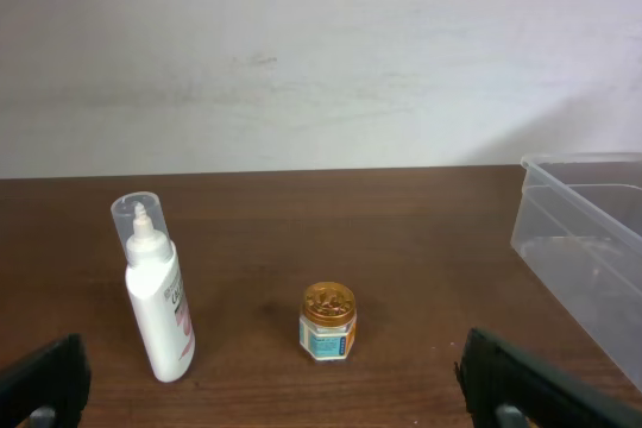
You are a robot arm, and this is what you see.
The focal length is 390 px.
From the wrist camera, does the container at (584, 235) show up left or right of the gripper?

Right.

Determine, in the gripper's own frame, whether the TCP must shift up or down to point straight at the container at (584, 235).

Down.

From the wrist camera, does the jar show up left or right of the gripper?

Right.

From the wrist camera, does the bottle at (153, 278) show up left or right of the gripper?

Left.

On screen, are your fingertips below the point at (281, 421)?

No.

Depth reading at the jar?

0.283 meters.

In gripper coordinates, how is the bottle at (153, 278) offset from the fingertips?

Left 0.077 meters, down 0.069 meters, forward 0.127 meters.

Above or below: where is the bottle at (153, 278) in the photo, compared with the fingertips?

Above.

